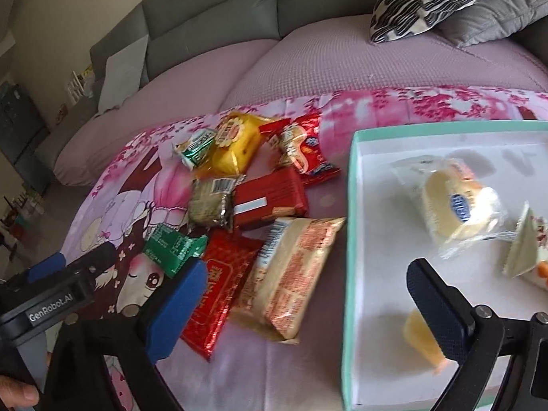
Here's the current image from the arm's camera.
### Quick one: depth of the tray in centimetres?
19.9 cm from the camera.

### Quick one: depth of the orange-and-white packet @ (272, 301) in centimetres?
14.5 cm from the camera.

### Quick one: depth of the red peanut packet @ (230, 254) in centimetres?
20.8 cm from the camera.

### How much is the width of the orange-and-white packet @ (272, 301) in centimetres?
About 4.4 cm across.

